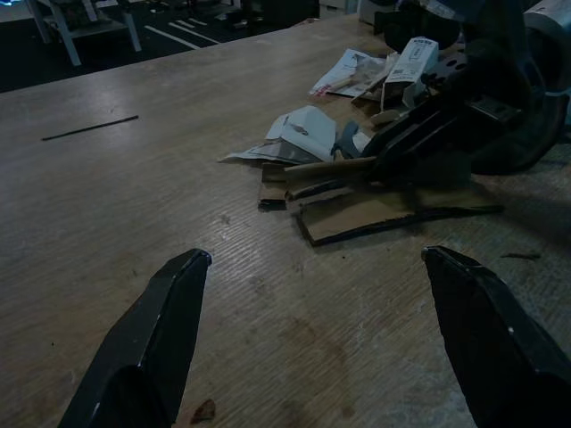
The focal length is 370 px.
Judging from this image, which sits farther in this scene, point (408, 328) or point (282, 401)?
point (408, 328)

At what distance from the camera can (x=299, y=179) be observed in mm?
278

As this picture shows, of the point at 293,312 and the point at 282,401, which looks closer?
the point at 282,401

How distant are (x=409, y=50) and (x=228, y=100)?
21.4cm

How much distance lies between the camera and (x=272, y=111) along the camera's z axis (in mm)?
392

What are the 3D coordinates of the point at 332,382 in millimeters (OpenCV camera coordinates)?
(19, 77, 165)

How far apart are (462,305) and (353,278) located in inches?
4.94

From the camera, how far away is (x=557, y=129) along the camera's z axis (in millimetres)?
280

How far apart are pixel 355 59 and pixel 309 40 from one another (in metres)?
0.126

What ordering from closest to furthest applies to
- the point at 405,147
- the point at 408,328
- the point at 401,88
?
the point at 408,328, the point at 405,147, the point at 401,88

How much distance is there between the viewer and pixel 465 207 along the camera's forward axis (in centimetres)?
25.3

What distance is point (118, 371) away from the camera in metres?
0.062

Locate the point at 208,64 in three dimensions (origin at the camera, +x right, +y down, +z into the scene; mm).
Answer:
(-115, -207, 516)

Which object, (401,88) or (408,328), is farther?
(401,88)

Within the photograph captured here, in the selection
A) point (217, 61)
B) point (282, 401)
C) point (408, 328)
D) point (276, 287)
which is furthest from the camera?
point (217, 61)

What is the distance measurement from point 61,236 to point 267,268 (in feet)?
0.472

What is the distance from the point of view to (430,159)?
26.8cm

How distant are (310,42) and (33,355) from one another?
0.544 m

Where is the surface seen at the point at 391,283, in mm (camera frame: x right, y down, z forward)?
(57, 40, 208)

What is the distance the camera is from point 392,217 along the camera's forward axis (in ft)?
0.813

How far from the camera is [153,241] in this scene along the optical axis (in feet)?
0.791

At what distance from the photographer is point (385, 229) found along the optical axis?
244 mm

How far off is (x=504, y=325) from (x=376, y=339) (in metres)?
0.117
